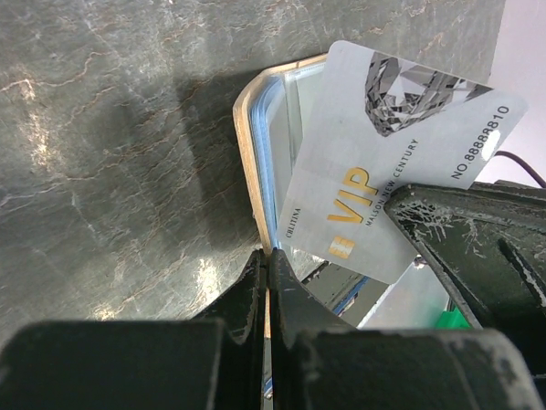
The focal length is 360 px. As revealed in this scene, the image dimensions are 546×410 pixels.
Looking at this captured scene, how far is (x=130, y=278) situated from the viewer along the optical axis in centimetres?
15.0

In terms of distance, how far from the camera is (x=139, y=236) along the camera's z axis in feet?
0.488

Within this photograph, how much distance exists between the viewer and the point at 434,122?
0.107 metres

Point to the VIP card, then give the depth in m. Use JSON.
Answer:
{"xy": [387, 165], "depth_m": 0.118}

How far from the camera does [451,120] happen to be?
0.105 metres

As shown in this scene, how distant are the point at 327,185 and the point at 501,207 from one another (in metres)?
0.055

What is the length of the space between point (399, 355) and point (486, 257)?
0.103 m

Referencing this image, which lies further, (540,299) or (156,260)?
(156,260)

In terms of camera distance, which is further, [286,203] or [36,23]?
[286,203]

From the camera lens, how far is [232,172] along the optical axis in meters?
0.182

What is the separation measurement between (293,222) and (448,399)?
11.4 centimetres

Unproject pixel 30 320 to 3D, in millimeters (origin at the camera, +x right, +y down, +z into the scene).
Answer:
(-84, 40, 122)

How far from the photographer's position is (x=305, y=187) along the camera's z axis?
133mm

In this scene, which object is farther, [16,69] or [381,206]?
[381,206]

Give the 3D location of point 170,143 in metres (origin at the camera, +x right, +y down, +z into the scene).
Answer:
(-0.043, -0.026, 0.150)

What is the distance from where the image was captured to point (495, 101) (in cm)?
10.0

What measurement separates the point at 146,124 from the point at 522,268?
0.140 m

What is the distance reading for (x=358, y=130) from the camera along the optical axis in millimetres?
115
